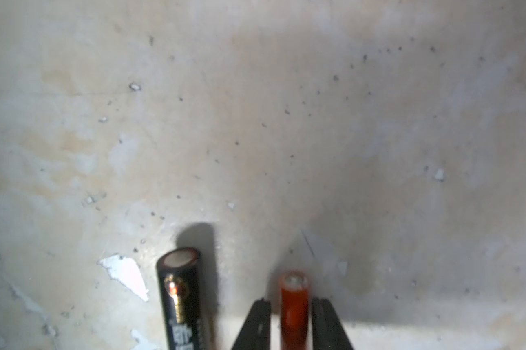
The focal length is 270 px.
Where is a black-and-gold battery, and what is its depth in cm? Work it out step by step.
Location: (185, 323)
Endpoints: (166, 329), (205, 324)
Size in pixels = √((205 - 166)² + (329 - 324)²) = 39 px
Real size ≈ 1.2 cm
Depth = focal length · real size / size in pixels = 270 · 1.2 / 39 = 8.3 cm
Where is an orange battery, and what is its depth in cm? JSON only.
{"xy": [294, 327], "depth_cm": 8.9}
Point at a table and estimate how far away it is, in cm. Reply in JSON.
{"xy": [430, 133], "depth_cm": 8.6}
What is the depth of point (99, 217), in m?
0.095
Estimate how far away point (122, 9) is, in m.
0.081
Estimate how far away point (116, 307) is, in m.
0.101
